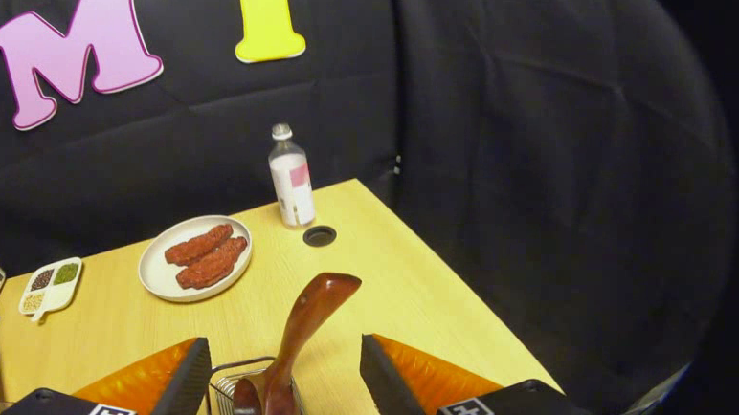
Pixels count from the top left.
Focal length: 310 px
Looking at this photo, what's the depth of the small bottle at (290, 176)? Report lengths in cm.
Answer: 46.1
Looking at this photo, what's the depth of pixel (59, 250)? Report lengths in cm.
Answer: 44.0
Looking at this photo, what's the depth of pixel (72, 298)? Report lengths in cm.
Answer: 32.7
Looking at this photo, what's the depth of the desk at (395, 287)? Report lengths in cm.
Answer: 40.6
